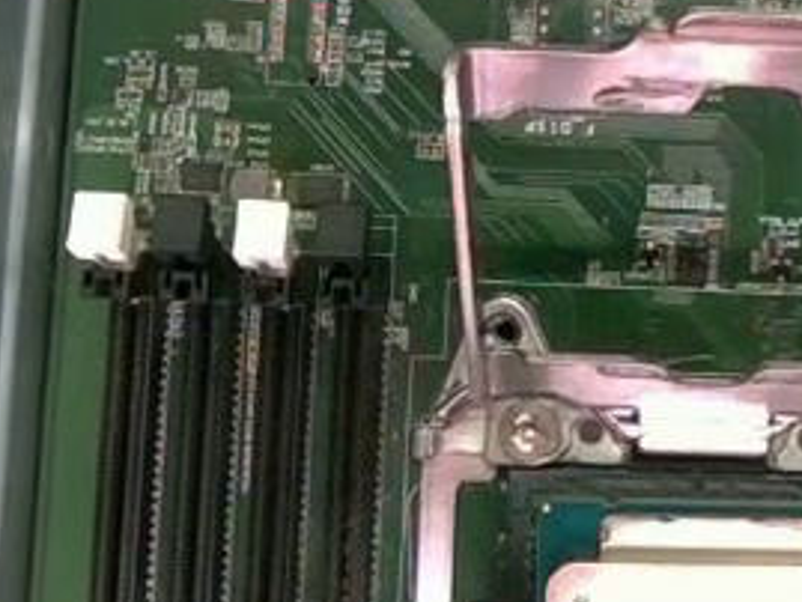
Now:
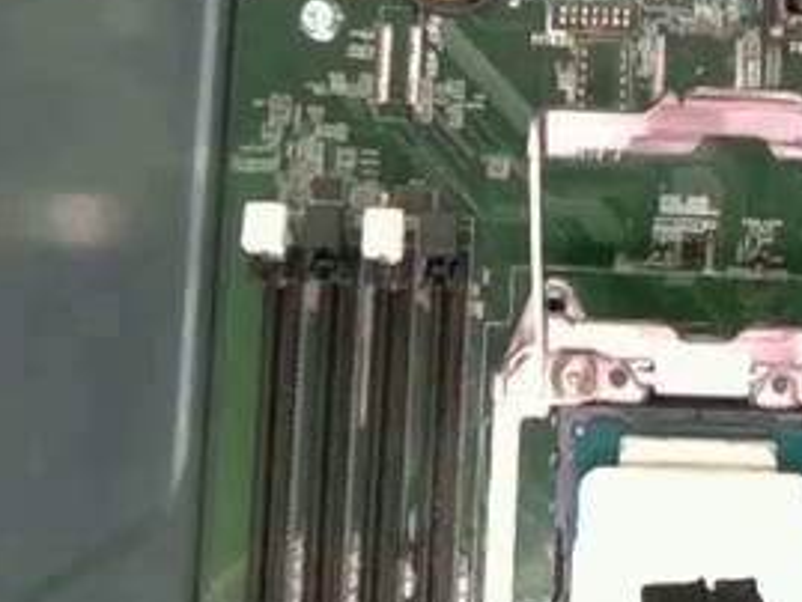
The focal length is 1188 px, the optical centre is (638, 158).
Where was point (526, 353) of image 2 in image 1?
[464, 397]
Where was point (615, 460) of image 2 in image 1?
[597, 546]
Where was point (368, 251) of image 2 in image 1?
[242, 257]
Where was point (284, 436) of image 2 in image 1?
[138, 510]
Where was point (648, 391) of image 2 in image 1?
[630, 449]
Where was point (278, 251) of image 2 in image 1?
[119, 257]
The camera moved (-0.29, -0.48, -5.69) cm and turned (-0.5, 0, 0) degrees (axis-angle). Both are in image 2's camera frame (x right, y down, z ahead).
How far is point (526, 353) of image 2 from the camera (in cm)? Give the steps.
Match in image 1: (464, 397)
Lens distortion: small
Without the rotation = (464, 397) rotated by (0.5, 0, 0) degrees = (464, 386)
Disparity in x = 464 - 526 = -62 px
Pixels from centre = 464 - 638 = -174 px
Depth = (focal length * move right - pixels from centre * move ahead) / disparity = (1188 * (-0.29) - (-174) * (-5.69)) / (-62) = (-344.52 - 990.06) / (-62) = -1334.58 / (-62) = 21.5 cm
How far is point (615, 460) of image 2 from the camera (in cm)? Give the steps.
Match in image 1: (597, 546)
Lens distortion: small
Without the rotation = (597, 546) rotated by (0.5, 0, 0) degrees = (597, 535)
Disparity in y = 535 - 460 = 75 px
Pixels from centre = 535 - 158 = 377 px
Depth = (focal length * move down - pixels from centre * move ahead) / disparity = (1188 * (-0.48) - 377 * (-5.69)) / 75 = (-570.24 - (-2145.13)) / 75 = 1574.89 / 75 = 21.0 cm
